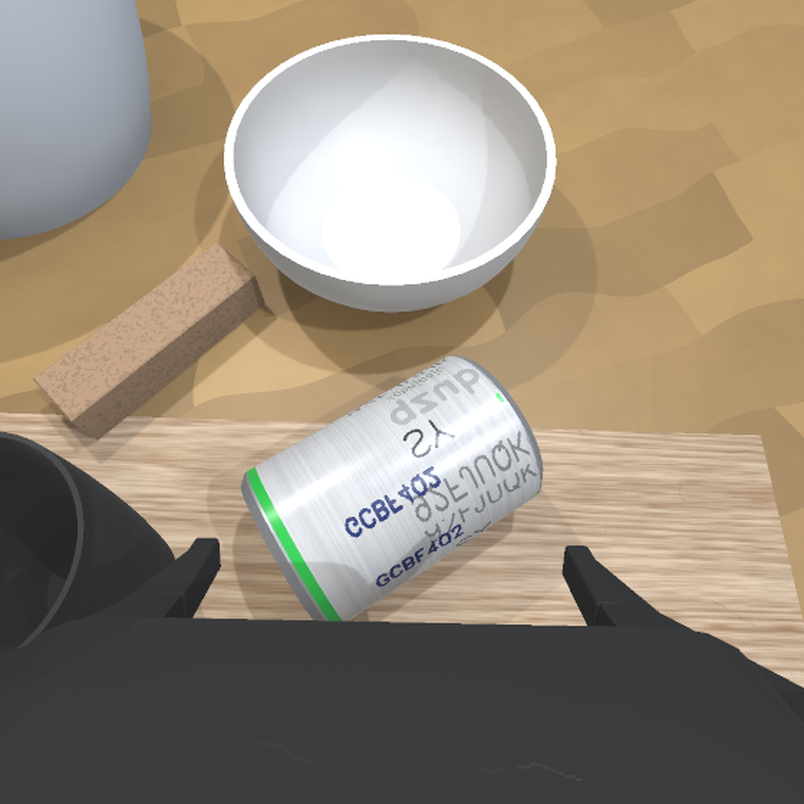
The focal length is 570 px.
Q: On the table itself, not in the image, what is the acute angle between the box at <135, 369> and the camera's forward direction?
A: 41 deg
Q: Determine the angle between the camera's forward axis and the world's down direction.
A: 23 deg
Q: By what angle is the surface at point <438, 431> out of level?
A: 1 deg
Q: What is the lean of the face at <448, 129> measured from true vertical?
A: 37 deg
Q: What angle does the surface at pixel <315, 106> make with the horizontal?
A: 68 deg
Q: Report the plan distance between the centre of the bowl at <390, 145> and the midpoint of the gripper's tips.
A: 20.7 cm
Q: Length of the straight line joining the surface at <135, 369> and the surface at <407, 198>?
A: 18.6 cm
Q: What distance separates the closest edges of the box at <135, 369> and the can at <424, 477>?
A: 8.4 cm
